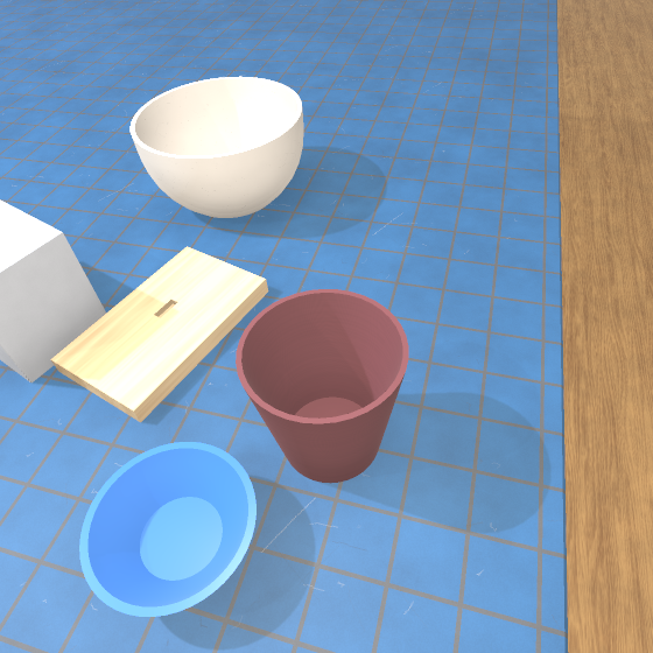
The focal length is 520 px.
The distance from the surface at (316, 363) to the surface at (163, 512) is 12.5 centimetres.
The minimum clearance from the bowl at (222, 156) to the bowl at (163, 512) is 23.0 centimetres.
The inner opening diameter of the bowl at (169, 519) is 8.3 centimetres.
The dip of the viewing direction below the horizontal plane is 48 deg.
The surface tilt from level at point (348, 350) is 81 deg.
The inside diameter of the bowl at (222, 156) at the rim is 14.6 centimetres.
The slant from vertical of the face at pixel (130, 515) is 39 deg.
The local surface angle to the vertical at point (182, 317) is 90 deg.
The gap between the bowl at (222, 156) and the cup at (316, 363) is 18.0 centimetres.
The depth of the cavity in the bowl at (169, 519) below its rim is 2.4 centimetres.
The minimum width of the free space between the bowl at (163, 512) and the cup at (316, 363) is 2.3 centimetres.
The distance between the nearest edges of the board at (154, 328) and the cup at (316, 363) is 8.3 centimetres.
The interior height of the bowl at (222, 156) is 7.8 centimetres.
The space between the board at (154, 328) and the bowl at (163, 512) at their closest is 4.9 centimetres.
